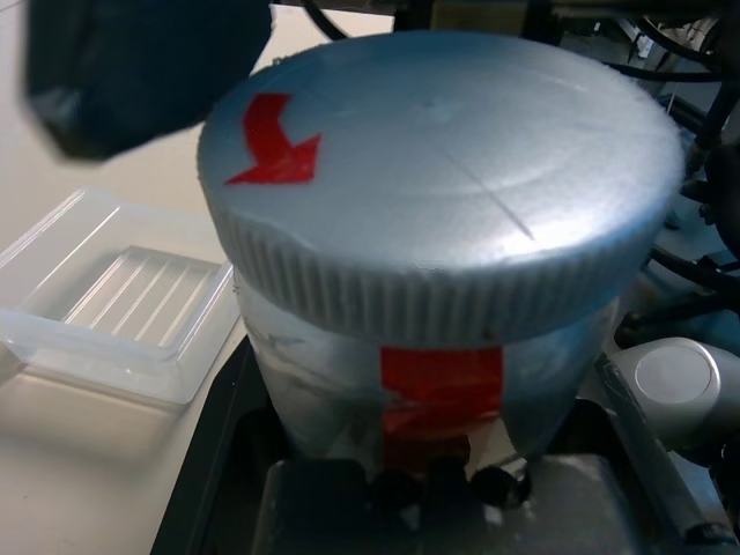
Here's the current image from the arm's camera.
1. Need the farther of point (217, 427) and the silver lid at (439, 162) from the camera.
point (217, 427)
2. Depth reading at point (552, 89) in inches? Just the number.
2.6
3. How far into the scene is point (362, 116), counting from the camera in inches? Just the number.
2.4
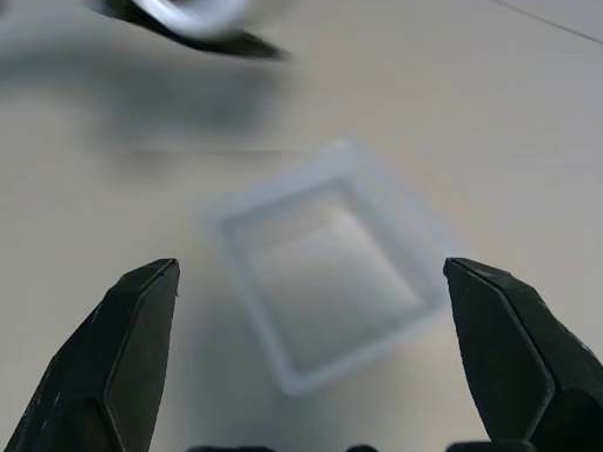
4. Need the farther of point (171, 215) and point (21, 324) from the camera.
point (171, 215)
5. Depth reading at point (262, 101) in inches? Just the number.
15.4
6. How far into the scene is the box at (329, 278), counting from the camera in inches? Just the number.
10.2
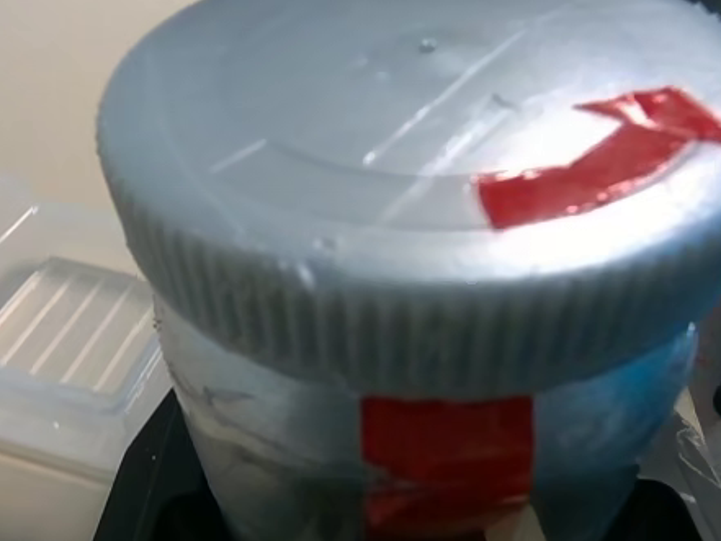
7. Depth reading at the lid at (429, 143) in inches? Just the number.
2.3
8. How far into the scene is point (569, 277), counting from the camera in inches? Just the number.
1.9
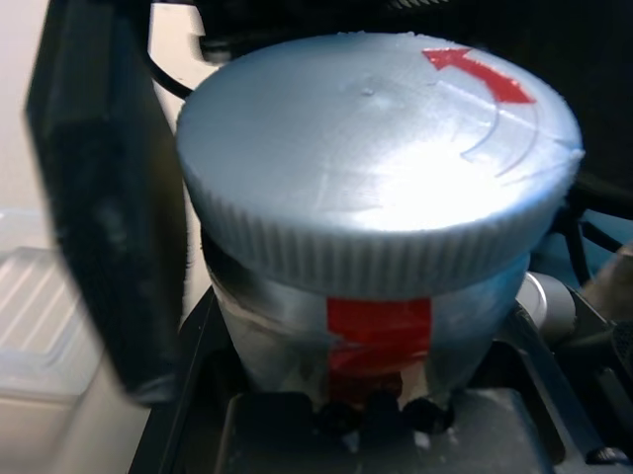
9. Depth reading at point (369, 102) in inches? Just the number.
2.7
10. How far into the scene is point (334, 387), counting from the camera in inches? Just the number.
2.8
